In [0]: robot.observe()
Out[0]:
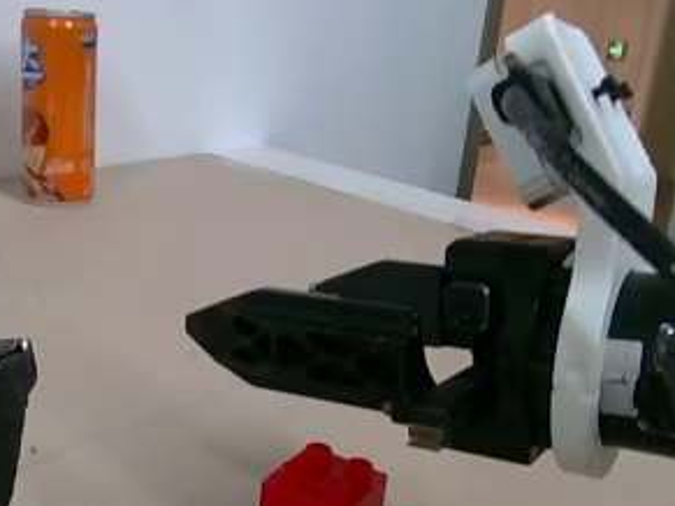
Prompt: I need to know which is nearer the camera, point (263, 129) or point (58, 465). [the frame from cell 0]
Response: point (58, 465)

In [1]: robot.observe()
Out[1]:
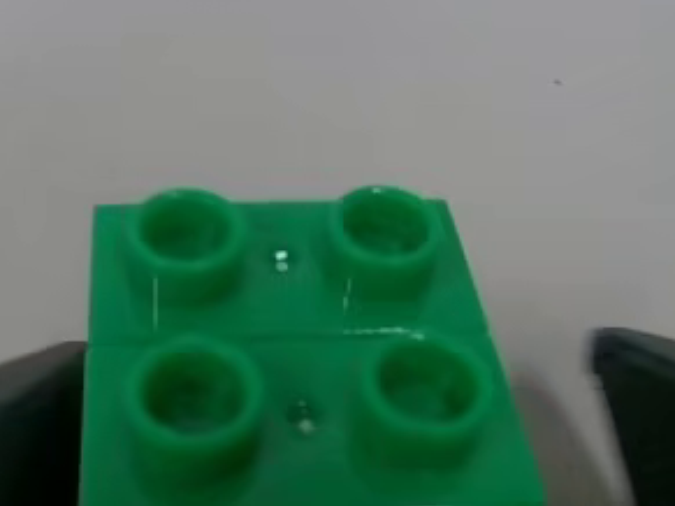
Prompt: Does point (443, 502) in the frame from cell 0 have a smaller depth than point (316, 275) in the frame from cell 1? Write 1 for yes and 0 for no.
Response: 0

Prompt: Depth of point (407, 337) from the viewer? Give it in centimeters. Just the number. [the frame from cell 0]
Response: 24.4

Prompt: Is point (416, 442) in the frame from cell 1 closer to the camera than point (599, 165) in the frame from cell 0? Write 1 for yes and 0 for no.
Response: 1

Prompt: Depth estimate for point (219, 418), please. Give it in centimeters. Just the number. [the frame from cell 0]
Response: 41.2

